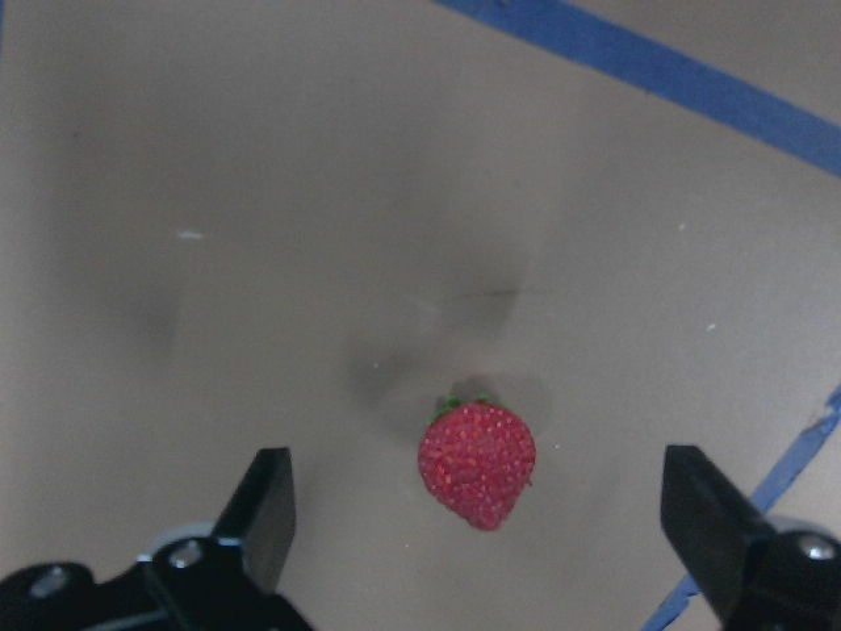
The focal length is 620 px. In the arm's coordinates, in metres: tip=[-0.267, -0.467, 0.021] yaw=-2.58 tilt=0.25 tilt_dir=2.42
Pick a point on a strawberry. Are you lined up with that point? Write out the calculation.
Strawberry: pixel (477, 452)
Spot straight below the gripper: (474, 462)
Error right in the image ~ 0.000 m
Error up in the image ~ 0.006 m
Image right, in the arm's axes = (cos(yaw), sin(yaw)) = (cos(-2.58), sin(-2.58)) = (-0.846, -0.533)
Image up, in the arm's axes = (-sin(yaw), cos(yaw)) = (0.533, -0.846)
Move = error right * image right + error up * image up = 0.000 * (-0.846, -0.533) + 0.006 * (0.533, -0.846) = (0.003, -0.005) m
Goal = tip + move = (-0.267, -0.467) + (0.003, -0.005) = (-0.264, -0.472) m
Length of the move = sqrt(0.003**2 + (-0.005)**2) = 0.006 m
Lined up (within 0.02 m)? 0.006 < 0.02, so yes
